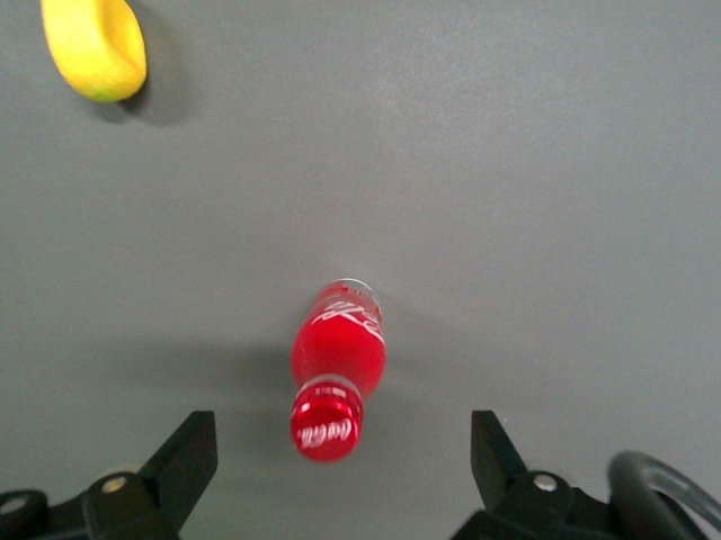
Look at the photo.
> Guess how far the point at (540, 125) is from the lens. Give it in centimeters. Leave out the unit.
31.9
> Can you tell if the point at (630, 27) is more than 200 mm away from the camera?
yes
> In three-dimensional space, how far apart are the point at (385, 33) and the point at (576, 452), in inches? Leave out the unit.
14.3
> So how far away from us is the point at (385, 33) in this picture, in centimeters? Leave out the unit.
30.8
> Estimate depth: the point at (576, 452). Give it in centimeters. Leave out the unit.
35.7
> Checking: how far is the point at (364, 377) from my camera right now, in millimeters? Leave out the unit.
192
